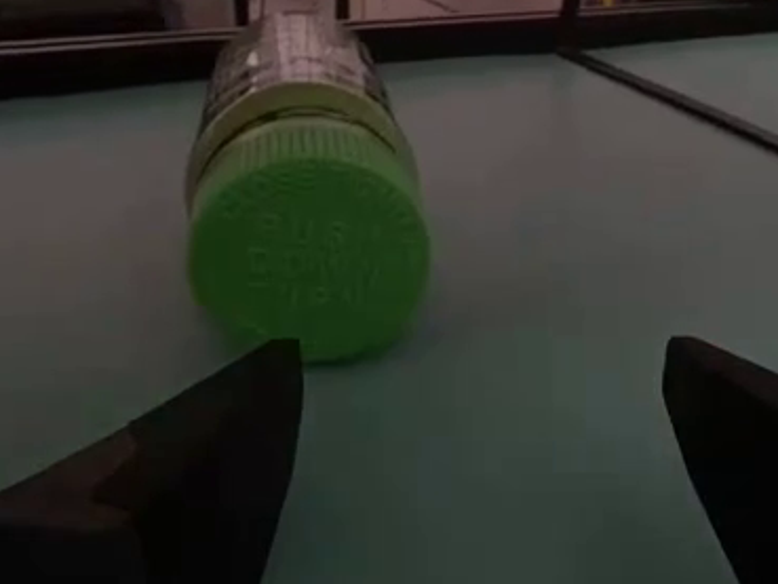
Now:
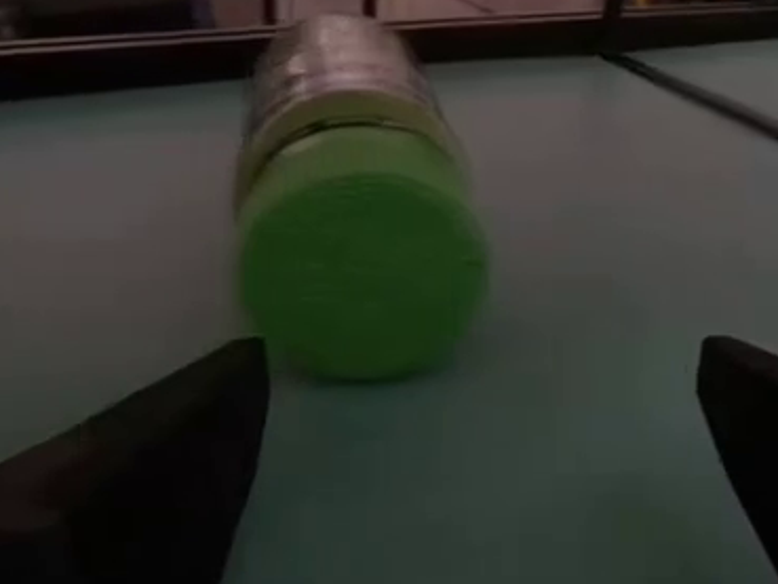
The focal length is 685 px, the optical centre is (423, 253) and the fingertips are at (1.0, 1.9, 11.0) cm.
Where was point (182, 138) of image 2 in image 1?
[142, 141]
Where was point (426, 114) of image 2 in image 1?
[372, 107]
